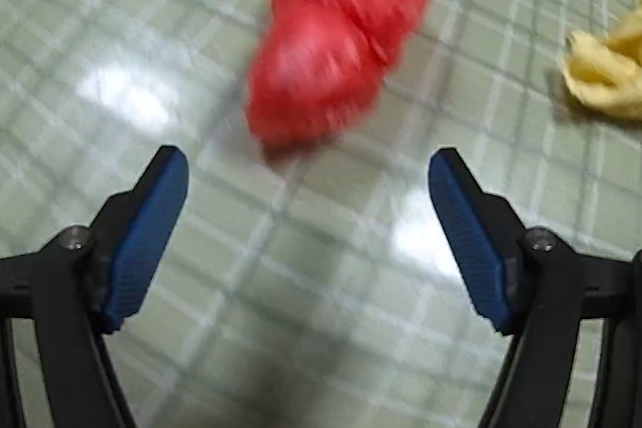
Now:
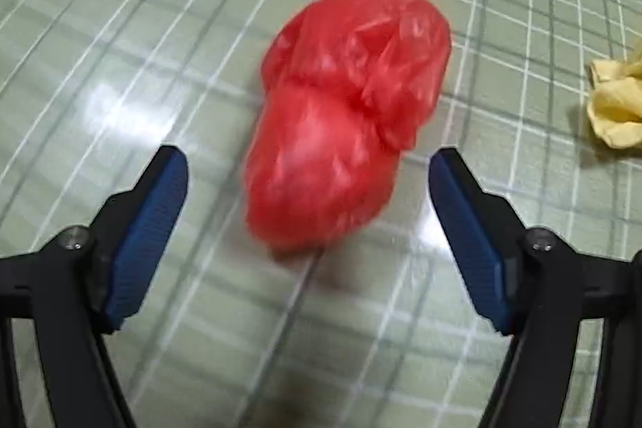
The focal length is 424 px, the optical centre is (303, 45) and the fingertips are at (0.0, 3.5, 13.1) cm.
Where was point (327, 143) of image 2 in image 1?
[324, 44]
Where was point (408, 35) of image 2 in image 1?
out of view
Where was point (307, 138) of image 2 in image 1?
[308, 40]
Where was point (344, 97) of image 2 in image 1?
[342, 10]
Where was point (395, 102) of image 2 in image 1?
[386, 21]
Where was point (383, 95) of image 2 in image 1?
[375, 14]
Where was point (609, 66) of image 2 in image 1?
[588, 38]
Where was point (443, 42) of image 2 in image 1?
out of view
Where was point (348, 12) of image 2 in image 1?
out of view
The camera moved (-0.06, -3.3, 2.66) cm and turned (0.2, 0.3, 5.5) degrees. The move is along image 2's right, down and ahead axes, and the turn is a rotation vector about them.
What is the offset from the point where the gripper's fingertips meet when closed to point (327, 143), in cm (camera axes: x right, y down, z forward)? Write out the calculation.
In image 1: (324, 44)
Lens distortion: small
With the camera's turn undone = (324, 44) rotated by (-0.2, -0.3, -5.5) degrees = (322, 44)
Shift in y = 44 - 143 = -99 px
Pixels from centre = 44 - 45 = -1 px
Depth = (focal length * move down - pixels from centre * move ahead) / shift = (424 * (-3.3) - (-1) * 2.66) / (-99) = (-1399.2 - (-2.66)) / (-99) = -1396.54 / (-99) = 14.1 cm
Right of the camera = (x - centre x) * depth / focal length = (327 - 303) * 14.1 / 424 = 0.8 cm
Down from the camera = (y - centre y) * depth / focal length = (143 - 45) * 14.1 / 424 = 3.3 cm
Offset = (right, down, depth) - fingertips = (0.8, 3.3, 14.1) - (0.0, 3.5, 13.1) = (0.8, -0.2, 1.0) cm
Would the fingertips close on that exact spot? maybe
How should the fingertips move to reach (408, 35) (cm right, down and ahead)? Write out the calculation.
In image 1: out of view, so can't triangulate
Depth ≈ 16.0 cm
Right of the camera = (x - centre x) * depth / focal length = (408 - 303) * 16.0 / 424 = 4.0 cm
Down from the camera = (y - centre y) * depth / focal length = (35 - 45) * 16.0 / 424 = -0.4 cm
Offset = (right, down, depth) - fingertips = (4.0, -0.4, 16.0) - (0.0, 3.5, 13.1) = (4.0, -3.9, 2.9) cm
Would the fingertips close on that exact spot? no
